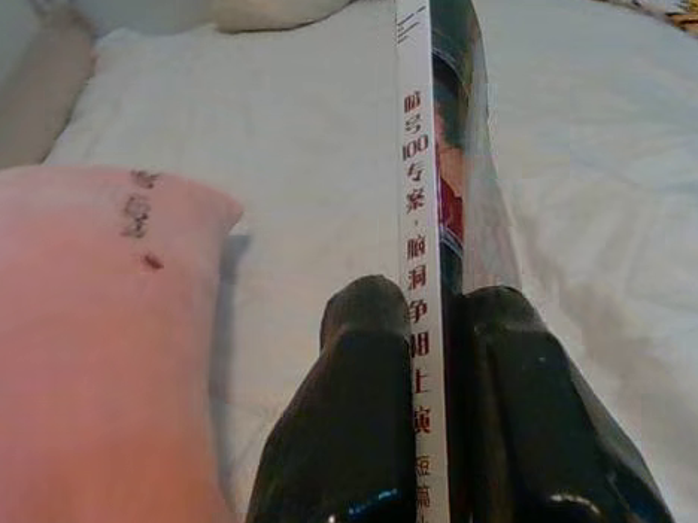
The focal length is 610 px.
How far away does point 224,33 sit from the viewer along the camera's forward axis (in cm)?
102.2

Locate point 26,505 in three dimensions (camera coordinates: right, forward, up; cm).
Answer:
(-10.3, 20.3, -7.9)

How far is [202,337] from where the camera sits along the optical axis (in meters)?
0.309

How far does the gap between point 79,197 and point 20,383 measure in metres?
0.145

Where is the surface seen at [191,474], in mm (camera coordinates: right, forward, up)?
(-61, 242, -83)

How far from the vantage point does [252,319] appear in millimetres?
420

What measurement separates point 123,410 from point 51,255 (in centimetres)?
9.6

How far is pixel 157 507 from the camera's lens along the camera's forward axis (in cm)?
22.0

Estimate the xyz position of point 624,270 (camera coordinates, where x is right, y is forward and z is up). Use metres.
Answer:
(0.182, 0.395, -0.006)

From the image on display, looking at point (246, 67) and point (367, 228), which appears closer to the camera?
point (367, 228)

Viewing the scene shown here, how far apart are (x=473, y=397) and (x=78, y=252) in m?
0.271

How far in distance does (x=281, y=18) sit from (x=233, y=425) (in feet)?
2.605

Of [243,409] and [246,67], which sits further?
[246,67]

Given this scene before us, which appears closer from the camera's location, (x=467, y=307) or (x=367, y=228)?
(x=467, y=307)

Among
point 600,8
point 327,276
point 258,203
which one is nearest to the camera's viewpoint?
point 327,276

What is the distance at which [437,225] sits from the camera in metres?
0.088

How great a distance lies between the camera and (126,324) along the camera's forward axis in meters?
0.276

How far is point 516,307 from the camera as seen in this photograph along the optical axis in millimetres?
77

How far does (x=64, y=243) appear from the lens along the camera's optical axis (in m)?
0.305

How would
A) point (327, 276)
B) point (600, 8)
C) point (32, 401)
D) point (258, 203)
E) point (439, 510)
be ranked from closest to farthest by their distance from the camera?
point (439, 510) → point (32, 401) → point (327, 276) → point (258, 203) → point (600, 8)

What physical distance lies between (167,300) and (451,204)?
23.6 centimetres

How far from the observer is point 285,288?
0.445m

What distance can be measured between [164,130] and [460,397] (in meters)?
0.715
